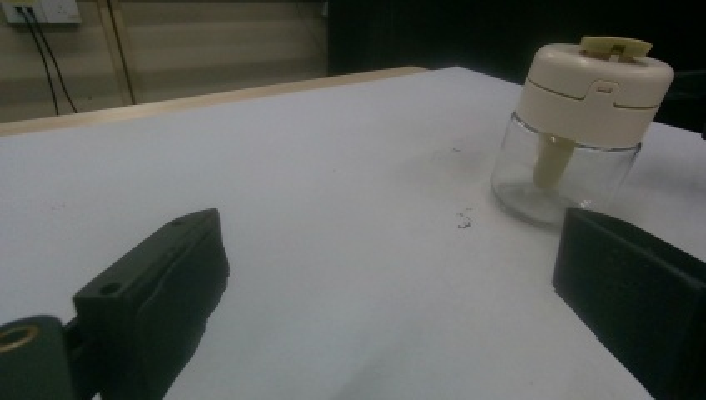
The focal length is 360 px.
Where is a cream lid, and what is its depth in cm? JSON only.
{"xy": [596, 85], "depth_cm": 21.3}
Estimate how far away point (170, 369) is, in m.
0.063
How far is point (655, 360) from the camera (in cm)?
6.4
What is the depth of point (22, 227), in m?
0.219
